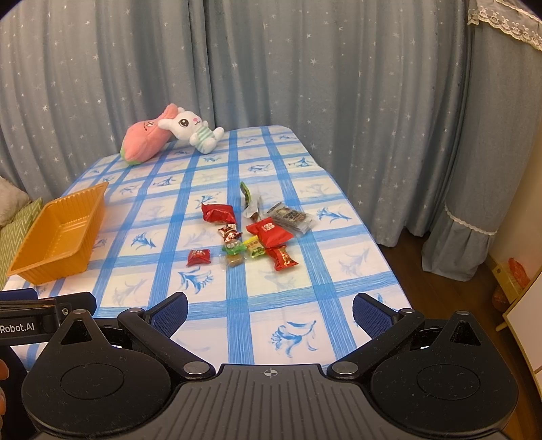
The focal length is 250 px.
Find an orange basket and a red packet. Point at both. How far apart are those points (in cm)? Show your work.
Orange basket: pixel (55, 249), depth ~ 42.7 cm
Red packet: pixel (213, 213), depth ~ 43.6 cm
Gap across the image ~ 40.3 cm
Depth gap = 43.6 - 42.7 = 0.9 cm
Total distance = sqrt(gap across the image**2 + depth gap**2) = sqrt(40.3**2 + 0.9**2) = 40.3 cm
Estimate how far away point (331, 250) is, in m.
0.38
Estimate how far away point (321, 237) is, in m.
0.41
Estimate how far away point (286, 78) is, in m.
0.85
